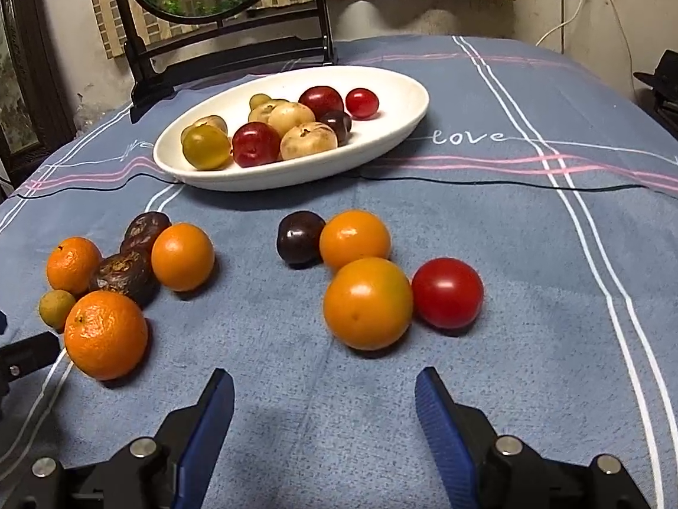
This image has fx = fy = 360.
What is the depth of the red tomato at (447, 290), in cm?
15.7
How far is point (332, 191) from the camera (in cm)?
24.6
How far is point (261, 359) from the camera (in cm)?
16.2
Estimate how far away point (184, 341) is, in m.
0.18
